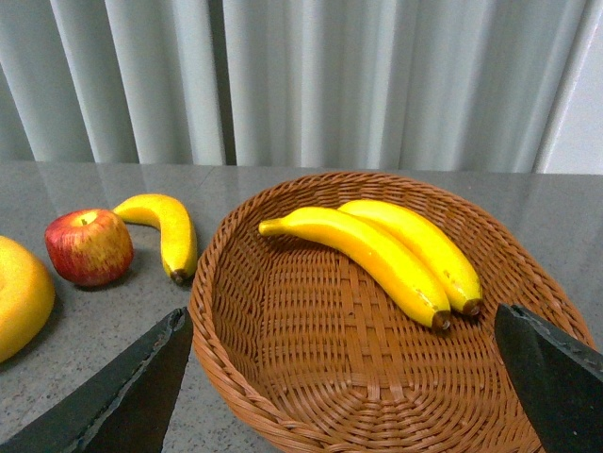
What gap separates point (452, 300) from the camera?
11.88 inches

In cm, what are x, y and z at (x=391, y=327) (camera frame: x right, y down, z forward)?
(7.1, 7.7, 29.8)

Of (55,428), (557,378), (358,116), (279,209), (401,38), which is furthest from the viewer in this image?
(358,116)

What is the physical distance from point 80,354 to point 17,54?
54.8cm

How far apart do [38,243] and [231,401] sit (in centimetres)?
37.2

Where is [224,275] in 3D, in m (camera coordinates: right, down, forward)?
(-0.060, 0.034, 0.291)

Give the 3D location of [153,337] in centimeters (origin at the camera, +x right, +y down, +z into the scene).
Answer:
(-3.3, 2.3, 8.2)

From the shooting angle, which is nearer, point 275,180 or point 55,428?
point 55,428

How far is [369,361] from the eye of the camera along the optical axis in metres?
0.27

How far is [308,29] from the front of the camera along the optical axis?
0.54m

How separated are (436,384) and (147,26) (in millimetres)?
621

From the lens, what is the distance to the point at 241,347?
10.32 inches

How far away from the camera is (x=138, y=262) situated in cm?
39.1

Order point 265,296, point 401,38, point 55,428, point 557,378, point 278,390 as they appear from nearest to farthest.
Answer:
1. point 55,428
2. point 557,378
3. point 278,390
4. point 265,296
5. point 401,38

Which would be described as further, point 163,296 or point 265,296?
point 163,296

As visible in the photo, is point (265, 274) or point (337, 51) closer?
point (265, 274)

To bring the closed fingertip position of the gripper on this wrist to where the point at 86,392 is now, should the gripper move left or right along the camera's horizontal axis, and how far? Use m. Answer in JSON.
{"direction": "left", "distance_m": 0.047}

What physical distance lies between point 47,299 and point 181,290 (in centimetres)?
10.8

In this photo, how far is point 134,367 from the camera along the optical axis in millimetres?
73

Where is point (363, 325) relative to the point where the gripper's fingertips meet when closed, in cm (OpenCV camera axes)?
(4.1, 5.3, 19.9)

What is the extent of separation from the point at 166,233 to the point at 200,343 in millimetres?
206

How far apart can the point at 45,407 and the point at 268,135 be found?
0.51m

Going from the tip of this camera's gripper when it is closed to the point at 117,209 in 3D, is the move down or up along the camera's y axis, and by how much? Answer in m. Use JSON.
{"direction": "up", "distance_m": 0.048}

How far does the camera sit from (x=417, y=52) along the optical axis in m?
0.58

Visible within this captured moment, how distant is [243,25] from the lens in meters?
0.55

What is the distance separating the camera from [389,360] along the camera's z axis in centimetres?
27.1

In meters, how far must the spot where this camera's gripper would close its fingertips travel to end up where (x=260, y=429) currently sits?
0.10
